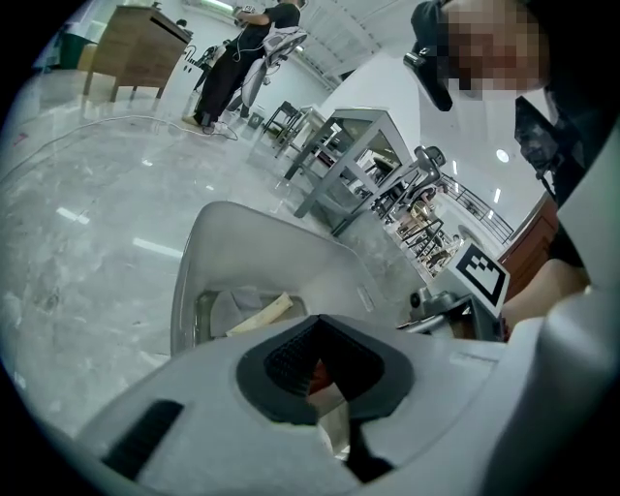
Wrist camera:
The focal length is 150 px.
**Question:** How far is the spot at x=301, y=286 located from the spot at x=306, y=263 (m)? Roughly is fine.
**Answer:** approximately 0.12 m

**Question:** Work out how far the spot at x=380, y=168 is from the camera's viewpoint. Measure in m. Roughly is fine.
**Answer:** approximately 1.41 m

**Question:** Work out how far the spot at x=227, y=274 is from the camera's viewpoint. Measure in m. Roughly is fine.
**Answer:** approximately 0.29 m

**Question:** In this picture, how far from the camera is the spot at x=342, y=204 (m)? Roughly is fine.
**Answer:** approximately 1.17 m

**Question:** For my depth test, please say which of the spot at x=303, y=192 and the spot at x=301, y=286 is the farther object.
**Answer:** the spot at x=303, y=192

